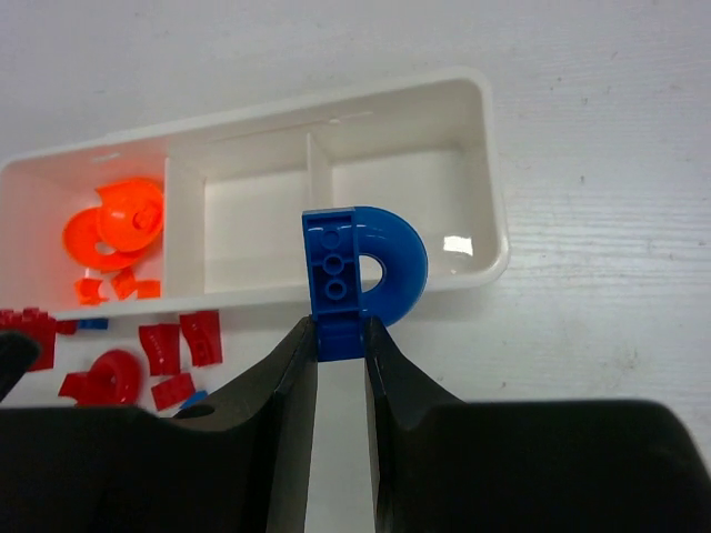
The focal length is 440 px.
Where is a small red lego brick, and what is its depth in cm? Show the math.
Position in the image: (176, 389)
Opposite edges: (154, 399), (192, 383)
Span in pixels = √((192 - 154)² + (399 - 383)²) = 41 px
True span ≈ 2.6 cm
Depth = focal length × true span / span in pixels = 440 × 2.6 / 41 = 27.9 cm
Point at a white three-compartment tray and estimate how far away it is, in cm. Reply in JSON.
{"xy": [406, 147], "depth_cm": 24.6}
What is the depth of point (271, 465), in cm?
8.0
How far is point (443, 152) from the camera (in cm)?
24.9
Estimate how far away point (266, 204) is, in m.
0.272
